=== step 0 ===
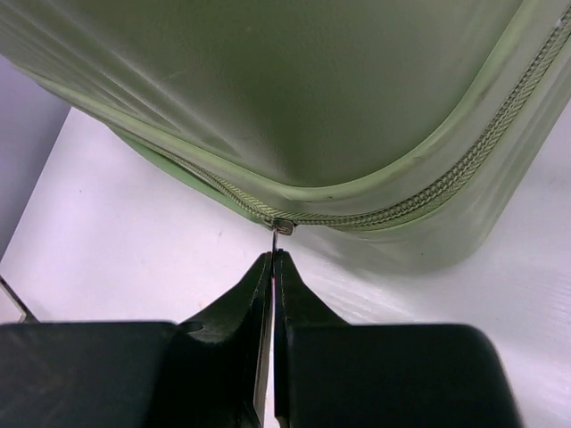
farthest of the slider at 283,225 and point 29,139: point 29,139
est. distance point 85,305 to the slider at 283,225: 0.364 m
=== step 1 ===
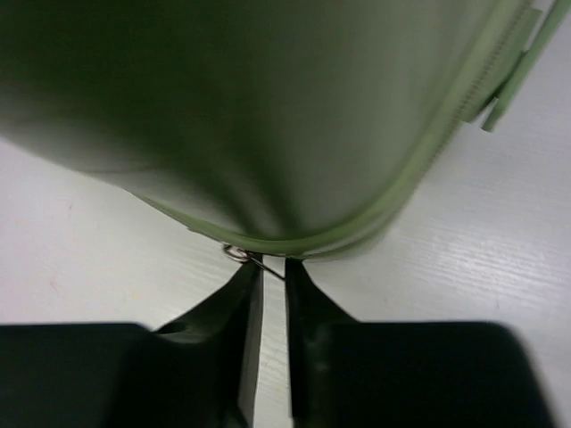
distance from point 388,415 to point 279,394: 0.219 m
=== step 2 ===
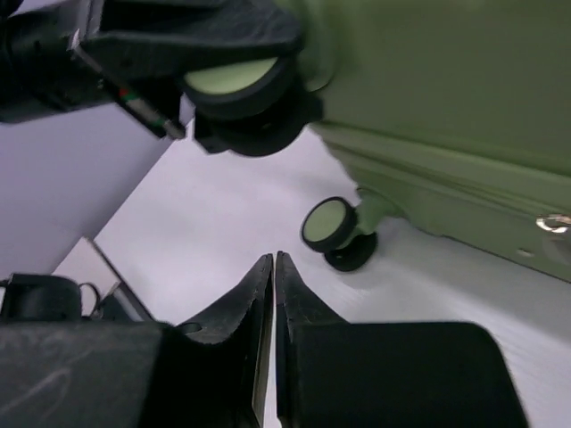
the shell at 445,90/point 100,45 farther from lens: the shell at 445,90
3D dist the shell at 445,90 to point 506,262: 0.177 m
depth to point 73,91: 0.196 m
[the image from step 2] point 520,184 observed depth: 0.168 m
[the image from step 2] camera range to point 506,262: 0.271 m
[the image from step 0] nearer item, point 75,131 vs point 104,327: point 104,327
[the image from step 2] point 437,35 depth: 0.137 m
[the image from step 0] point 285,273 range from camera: 0.116 m
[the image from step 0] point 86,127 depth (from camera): 0.533 m
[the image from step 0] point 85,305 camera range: 0.401 m
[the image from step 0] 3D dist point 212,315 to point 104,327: 0.052 m
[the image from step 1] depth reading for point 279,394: 0.224 m
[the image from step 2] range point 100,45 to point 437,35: 0.132 m
